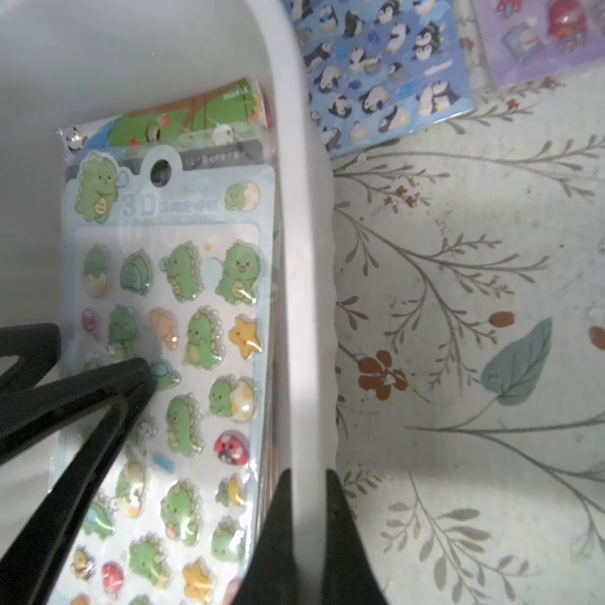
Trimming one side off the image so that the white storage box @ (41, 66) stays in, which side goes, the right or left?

right

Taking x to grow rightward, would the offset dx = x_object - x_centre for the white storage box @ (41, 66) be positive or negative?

negative

